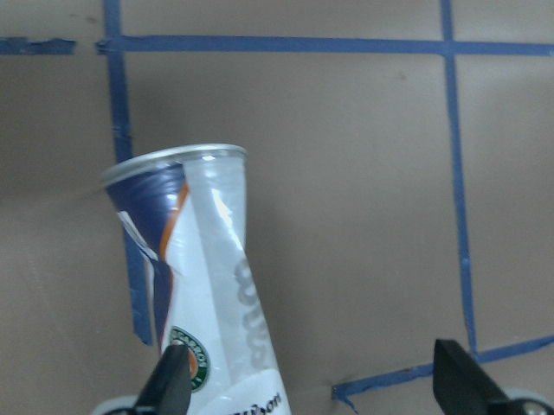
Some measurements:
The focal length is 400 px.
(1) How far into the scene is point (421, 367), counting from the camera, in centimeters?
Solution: 29.9 cm.
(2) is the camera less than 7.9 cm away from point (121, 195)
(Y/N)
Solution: N.
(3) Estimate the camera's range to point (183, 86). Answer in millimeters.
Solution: 252 mm.
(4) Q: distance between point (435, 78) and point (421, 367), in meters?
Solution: 0.218 m.
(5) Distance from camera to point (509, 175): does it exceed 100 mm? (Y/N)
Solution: Y.
